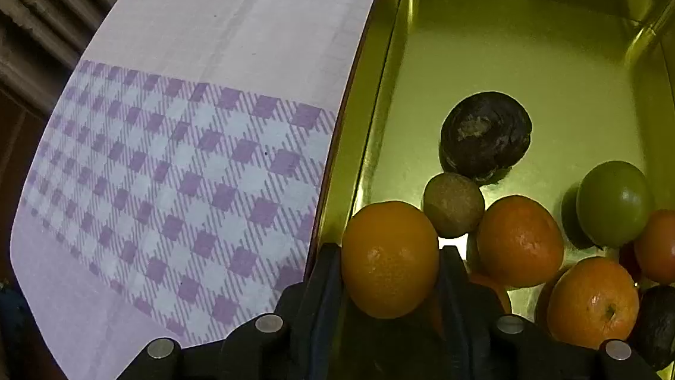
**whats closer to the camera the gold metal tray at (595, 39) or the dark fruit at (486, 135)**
dark fruit

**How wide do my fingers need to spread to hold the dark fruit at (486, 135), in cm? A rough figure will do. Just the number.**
4

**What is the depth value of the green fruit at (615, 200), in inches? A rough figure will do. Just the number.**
5

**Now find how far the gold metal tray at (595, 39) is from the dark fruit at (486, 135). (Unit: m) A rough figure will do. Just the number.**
0.11

